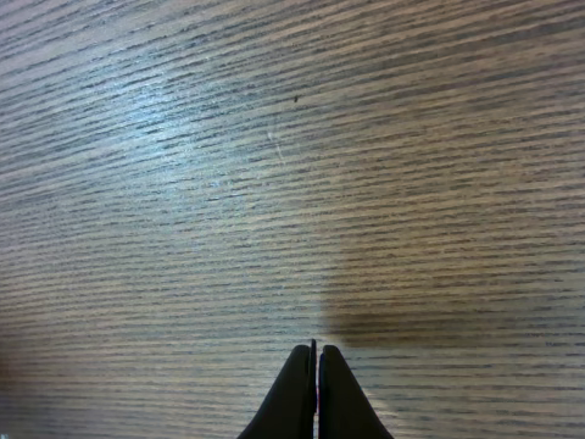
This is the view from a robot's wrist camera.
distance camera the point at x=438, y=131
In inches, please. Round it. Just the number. 3
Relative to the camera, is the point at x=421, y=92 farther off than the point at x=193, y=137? No.
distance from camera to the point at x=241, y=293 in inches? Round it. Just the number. 5
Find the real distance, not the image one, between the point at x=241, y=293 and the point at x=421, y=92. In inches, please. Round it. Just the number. 3
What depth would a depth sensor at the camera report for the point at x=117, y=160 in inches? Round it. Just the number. 5
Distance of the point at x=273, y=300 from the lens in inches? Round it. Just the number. 4
